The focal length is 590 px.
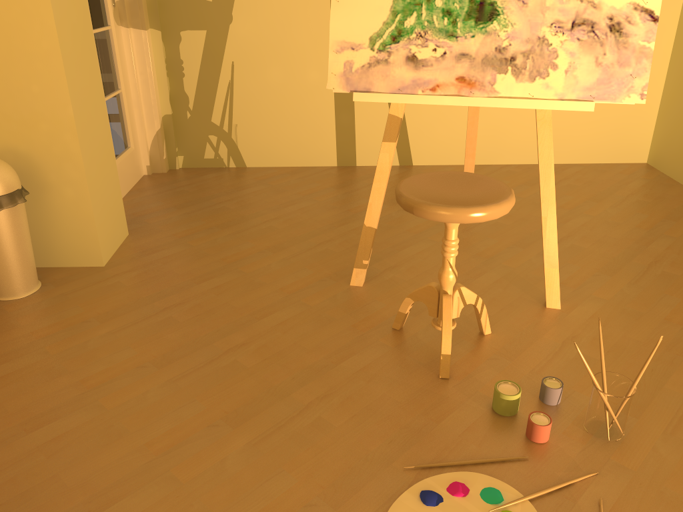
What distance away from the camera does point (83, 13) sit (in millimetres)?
2332

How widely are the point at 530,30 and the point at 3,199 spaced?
1.90m

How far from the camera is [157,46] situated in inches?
135

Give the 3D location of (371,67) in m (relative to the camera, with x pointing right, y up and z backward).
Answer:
(0.10, 0.66, -2.07)

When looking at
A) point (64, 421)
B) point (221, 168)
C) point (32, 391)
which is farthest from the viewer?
point (221, 168)

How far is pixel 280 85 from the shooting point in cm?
356

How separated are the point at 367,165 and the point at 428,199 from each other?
84.8 inches

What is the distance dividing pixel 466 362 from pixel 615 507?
614 mm

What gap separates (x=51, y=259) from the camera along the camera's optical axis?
2.49 m

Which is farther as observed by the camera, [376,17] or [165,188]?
[165,188]

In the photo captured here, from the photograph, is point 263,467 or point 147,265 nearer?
point 263,467

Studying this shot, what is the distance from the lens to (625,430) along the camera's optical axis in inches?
63.1

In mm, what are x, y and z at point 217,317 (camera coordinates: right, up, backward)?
(-449, -223, -2135)

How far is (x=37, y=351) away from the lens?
1955mm

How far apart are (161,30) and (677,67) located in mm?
3009

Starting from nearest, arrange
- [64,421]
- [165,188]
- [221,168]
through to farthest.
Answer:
[64,421] < [165,188] < [221,168]

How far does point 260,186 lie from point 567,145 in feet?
6.42

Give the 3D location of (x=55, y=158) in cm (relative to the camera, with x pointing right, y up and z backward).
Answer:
(-112, 38, -231)

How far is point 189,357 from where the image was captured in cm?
192

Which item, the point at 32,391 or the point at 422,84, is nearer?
the point at 32,391

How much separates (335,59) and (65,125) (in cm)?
106

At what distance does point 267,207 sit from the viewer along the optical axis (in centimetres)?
313

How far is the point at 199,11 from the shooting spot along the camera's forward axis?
133 inches
